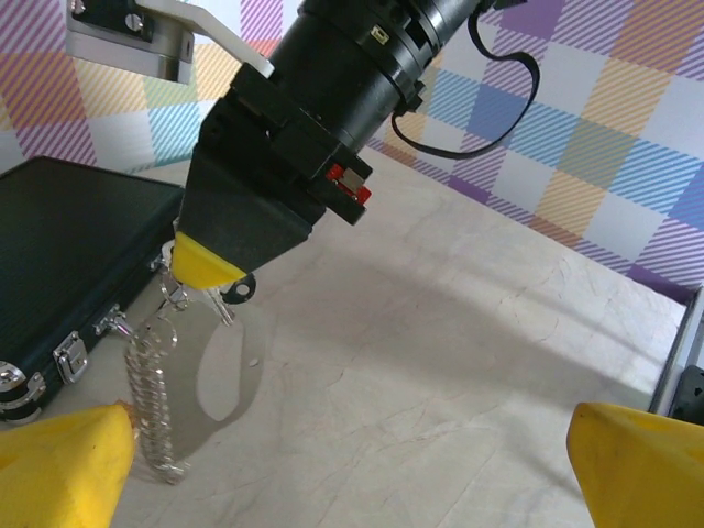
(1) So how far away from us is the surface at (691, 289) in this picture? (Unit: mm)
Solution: Approximately 647 millimeters
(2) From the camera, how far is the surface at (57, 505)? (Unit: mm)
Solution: Approximately 72 millimeters
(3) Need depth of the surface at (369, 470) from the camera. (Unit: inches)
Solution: Approximately 13.5 inches
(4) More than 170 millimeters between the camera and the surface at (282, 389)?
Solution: Yes
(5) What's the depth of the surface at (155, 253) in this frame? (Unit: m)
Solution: Approximately 0.458 meters
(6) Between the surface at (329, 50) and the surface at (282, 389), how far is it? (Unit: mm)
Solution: Approximately 302 millimeters
